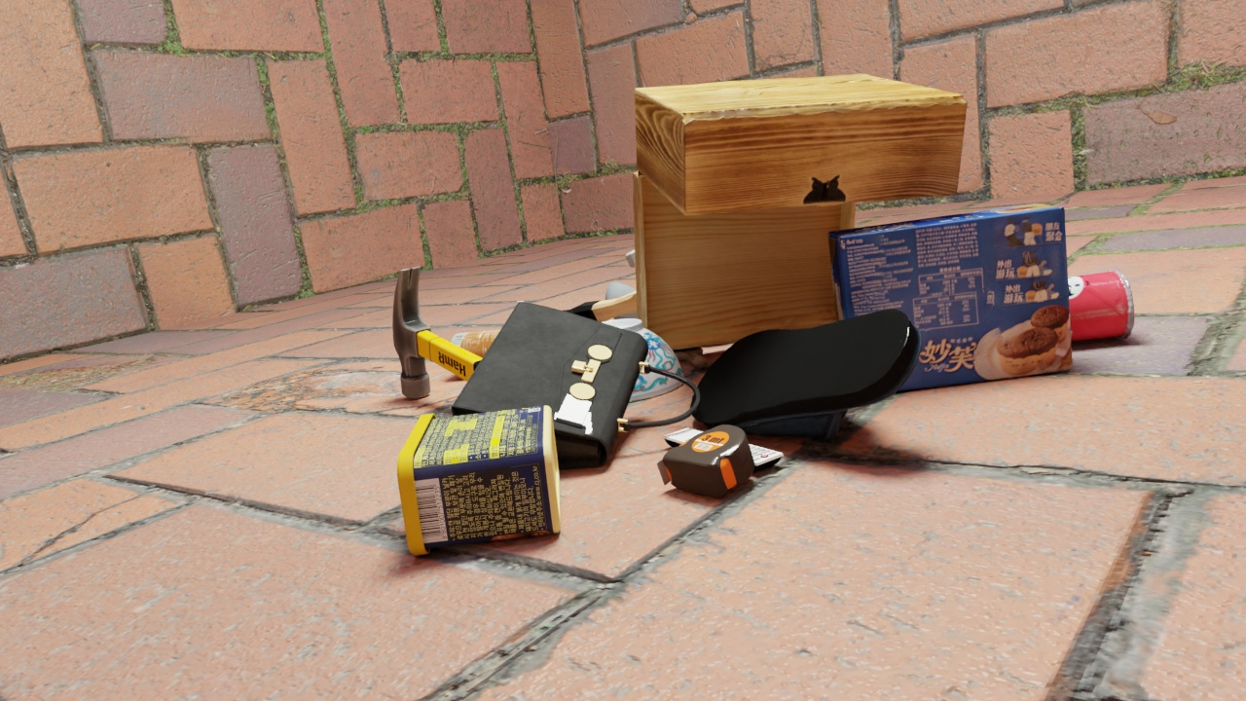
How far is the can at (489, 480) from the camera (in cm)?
67.0
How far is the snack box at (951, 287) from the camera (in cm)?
85.5
